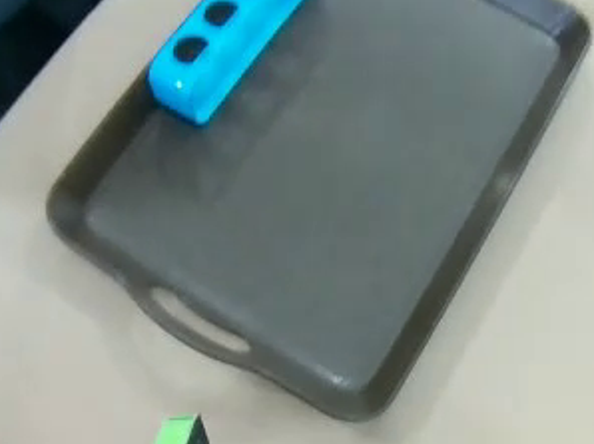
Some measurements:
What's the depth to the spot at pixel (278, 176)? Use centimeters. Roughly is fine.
55 cm
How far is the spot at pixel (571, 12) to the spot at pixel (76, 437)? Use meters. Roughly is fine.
0.52 m
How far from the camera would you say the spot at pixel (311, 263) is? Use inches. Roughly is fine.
21 in
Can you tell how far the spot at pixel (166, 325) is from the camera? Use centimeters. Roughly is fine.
48 cm
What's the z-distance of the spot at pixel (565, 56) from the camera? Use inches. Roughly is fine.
23 in
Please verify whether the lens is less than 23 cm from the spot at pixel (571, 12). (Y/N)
N
